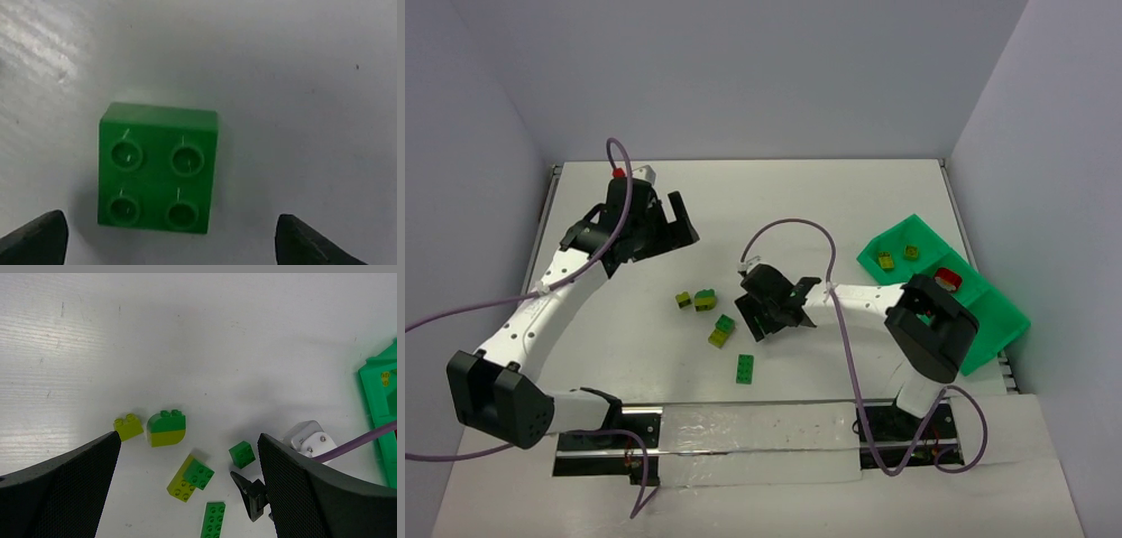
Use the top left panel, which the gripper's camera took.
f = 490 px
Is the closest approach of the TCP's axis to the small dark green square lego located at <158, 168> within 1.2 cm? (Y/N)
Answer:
N
